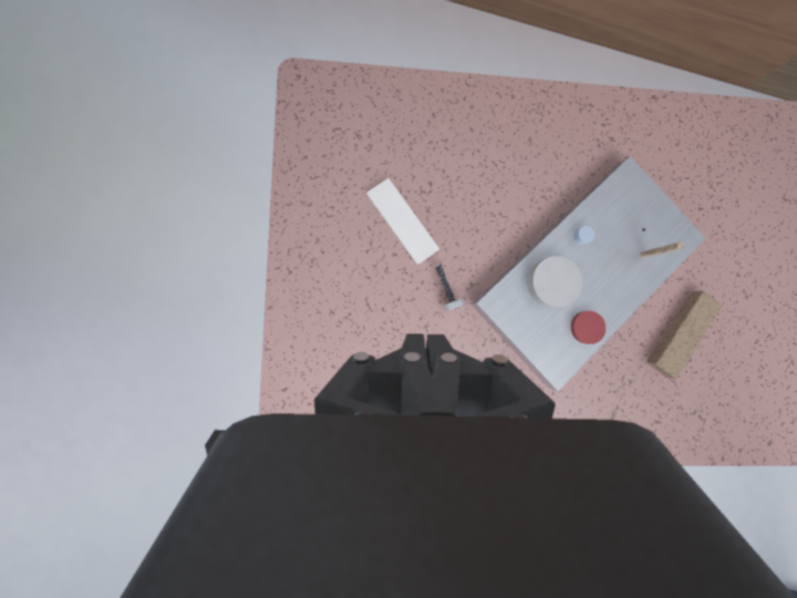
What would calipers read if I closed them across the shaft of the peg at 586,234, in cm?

1.6 cm

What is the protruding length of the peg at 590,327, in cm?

0.6 cm

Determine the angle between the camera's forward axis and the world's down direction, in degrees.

6 deg

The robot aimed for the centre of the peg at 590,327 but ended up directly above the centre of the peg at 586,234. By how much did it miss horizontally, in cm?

8.6 cm

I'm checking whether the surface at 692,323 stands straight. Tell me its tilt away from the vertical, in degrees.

90 deg

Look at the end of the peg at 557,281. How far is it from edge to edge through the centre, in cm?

4.6 cm

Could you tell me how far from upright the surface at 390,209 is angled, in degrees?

90 deg

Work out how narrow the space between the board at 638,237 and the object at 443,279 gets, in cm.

0.8 cm

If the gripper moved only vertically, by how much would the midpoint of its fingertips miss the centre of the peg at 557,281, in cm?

15.7 cm

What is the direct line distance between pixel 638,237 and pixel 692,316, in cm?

9.4 cm

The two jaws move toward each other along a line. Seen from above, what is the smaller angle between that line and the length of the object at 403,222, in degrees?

53 deg

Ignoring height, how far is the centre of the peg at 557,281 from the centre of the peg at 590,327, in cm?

5.3 cm

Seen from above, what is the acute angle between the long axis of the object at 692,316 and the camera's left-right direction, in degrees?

53 deg

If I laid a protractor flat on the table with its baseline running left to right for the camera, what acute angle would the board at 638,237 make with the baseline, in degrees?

43 deg

